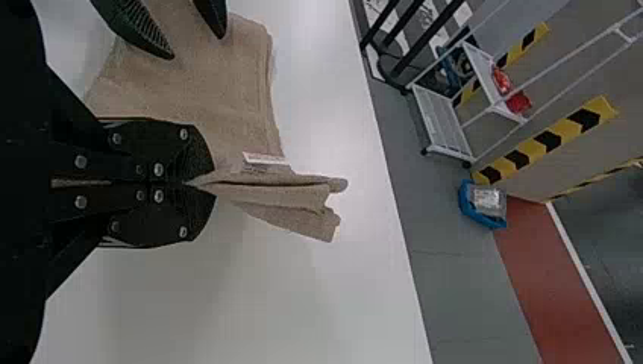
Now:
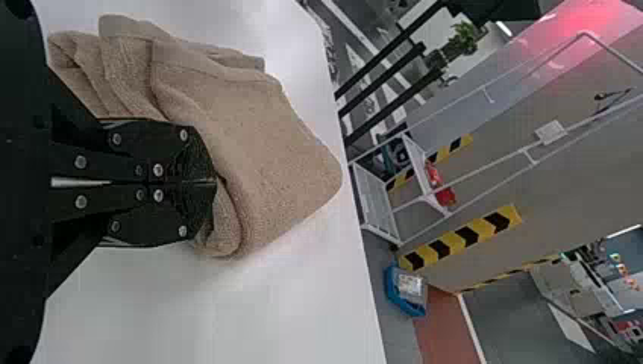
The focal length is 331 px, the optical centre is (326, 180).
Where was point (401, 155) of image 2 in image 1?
[466, 65]
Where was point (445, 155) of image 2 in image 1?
[517, 54]
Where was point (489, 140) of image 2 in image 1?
[570, 24]
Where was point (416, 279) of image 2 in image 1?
[492, 193]
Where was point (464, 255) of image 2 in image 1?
[547, 161]
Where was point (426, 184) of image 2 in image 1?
[495, 92]
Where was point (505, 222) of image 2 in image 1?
[595, 118]
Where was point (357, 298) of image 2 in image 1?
[382, 218]
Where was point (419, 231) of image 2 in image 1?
[492, 144]
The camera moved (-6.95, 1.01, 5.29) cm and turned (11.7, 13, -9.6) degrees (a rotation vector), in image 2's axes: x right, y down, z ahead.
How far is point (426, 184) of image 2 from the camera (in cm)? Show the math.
Match in image 1: (495, 92)
Lens distortion: small
With the camera's turn undone = (495, 92) rotated by (-11.7, -13, 9.6) degrees = (412, 186)
Parallax in x = 412 - 426 = -14 px
Pixels from centre = 412 - 326 = 86 px
Depth = (focal length * move right - pixels from centre * move ahead) / parallax = (331 * (-6.95) - 86 * 5.29) / (-14) = (-2300.45 - 454.94) / (-14) = -2755.39 / (-14) = 196.8 cm
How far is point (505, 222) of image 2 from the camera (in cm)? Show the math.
Match in image 1: (595, 118)
Lens distortion: small
With the camera's turn undone = (595, 118) rotated by (-11.7, -13, 9.6) degrees = (488, 223)
Parallax in x = 488 - 505 = -17 px
Pixels from centre = 488 - 326 = 162 px
Depth = (focal length * move right - pixels from centre * move ahead) / parallax = (331 * (-6.95) - 162 * 5.29) / (-17) = (-2300.45 - 856.98) / (-17) = -3157.43 / (-17) = 185.7 cm
